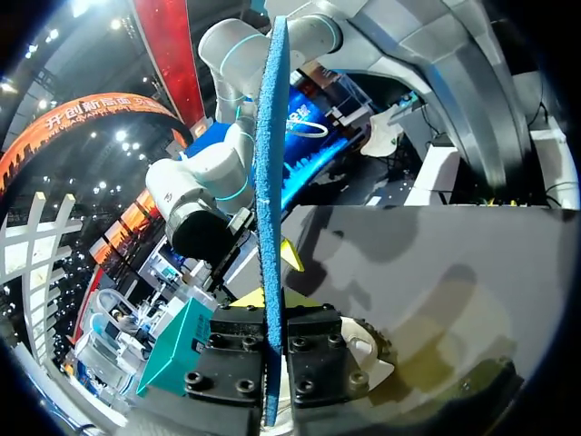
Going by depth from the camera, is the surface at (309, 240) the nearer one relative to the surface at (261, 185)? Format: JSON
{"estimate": false}
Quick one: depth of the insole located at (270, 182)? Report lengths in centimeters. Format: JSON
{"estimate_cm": 6.5}
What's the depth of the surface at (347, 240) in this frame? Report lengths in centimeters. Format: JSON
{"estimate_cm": 45.3}
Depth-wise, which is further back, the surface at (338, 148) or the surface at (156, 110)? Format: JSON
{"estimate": "surface at (156, 110)"}
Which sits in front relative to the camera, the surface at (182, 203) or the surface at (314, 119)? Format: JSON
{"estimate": "surface at (182, 203)"}
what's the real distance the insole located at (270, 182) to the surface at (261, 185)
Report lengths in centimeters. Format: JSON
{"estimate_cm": 0.3}
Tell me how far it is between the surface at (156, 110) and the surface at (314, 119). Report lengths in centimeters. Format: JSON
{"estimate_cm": 416.8}
